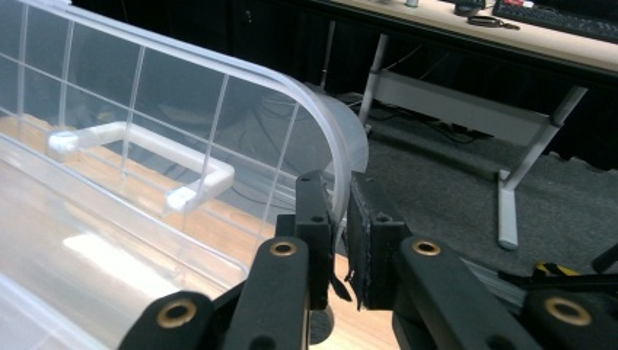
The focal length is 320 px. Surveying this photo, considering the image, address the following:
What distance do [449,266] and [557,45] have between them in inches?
41.10

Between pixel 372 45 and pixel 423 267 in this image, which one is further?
pixel 372 45

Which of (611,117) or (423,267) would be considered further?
(611,117)

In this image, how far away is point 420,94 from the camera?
144.0 centimetres

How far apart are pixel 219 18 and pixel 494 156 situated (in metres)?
1.55

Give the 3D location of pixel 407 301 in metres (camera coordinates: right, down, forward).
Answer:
(0.022, 0.028, 0.071)

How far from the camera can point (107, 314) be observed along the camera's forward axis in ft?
0.67

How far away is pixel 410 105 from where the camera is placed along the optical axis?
149.6 centimetres

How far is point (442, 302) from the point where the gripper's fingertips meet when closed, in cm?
6.2

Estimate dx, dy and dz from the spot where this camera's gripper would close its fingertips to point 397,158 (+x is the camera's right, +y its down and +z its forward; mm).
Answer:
(446, -93, 1513)

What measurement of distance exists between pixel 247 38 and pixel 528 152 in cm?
136.7

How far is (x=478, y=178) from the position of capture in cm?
156.9

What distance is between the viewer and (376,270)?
78 mm

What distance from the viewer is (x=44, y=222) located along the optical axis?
0.771 feet

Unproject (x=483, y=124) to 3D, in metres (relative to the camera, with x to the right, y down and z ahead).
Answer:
(0.776, -0.224, 1.400)

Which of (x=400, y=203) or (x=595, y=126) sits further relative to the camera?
(x=595, y=126)

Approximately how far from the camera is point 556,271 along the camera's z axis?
1191 mm

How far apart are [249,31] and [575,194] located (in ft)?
5.84

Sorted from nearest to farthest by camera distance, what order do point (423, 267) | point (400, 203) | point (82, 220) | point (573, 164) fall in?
point (423, 267) → point (82, 220) → point (400, 203) → point (573, 164)

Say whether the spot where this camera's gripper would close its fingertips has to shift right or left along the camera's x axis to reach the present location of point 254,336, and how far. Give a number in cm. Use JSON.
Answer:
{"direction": "left", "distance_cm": 1.7}

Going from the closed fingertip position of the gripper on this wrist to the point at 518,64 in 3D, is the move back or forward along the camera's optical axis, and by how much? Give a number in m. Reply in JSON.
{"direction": "forward", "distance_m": 0.662}

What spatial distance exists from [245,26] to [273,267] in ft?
5.22

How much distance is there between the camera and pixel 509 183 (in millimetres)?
1464

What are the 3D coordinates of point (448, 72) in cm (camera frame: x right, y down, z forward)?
(69.8, -51.4, 157.6)

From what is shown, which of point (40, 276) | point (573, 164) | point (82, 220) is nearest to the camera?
point (40, 276)

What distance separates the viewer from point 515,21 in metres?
0.96

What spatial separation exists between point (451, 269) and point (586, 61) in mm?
970
